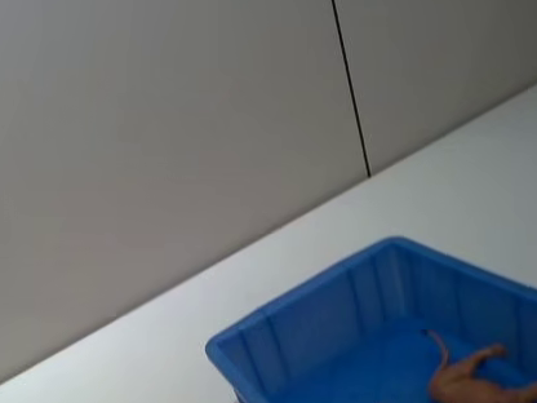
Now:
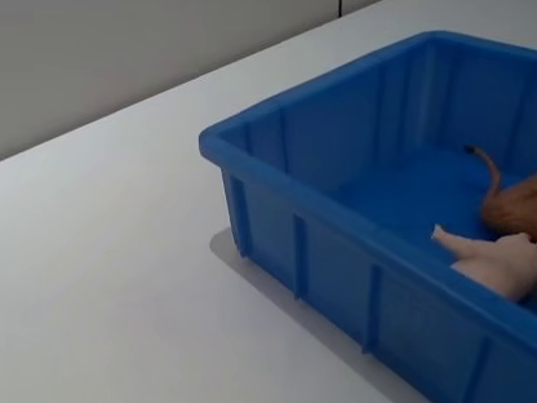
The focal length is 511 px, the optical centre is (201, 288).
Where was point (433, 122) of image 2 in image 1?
[407, 301]
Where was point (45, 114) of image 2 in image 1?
[128, 294]
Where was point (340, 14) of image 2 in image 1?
[369, 175]
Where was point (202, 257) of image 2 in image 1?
out of view
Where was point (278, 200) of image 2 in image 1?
[246, 402]
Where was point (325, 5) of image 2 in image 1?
[356, 169]
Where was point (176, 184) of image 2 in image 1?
hidden
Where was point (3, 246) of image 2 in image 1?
out of view
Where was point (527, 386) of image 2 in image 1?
out of view
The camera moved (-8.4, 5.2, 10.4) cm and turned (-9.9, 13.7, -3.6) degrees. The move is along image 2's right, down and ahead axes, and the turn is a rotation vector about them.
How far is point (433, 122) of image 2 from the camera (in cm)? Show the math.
In image 1: (407, 301)
Lens distortion: small
Without the rotation = (407, 301) rotated by (9.9, -13.7, 3.6) degrees = (278, 222)
Shift in x = 278 − 433 = -155 px
Pixels from centre = 278 − 201 = 77 px
Depth = (focal length × move right − pixels from centre × move ahead) ÷ shift = (511 × (-8.4) − 77 × 10.4) ÷ (-155) = (-4292.4 − 800.8) ÷ (-155) = -5093.2 ÷ (-155) = 32.9 cm
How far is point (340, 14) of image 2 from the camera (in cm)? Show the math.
In image 1: (369, 175)
Lens distortion: small
Without the rotation = (369, 175) rotated by (9.9, -13.7, 3.6) degrees = (256, 93)
Shift in x = 256 − 340 = -84 px
Pixels from centre = 256 − 201 = 55 px
Depth = (focal length × move right − pixels from centre × move ahead) ÷ shift = (511 × (-8.4) − 55 × 10.4) ÷ (-84) = (-4292.4 − 572) ÷ (-84) = -4864.4 ÷ (-84) = 57.9 cm
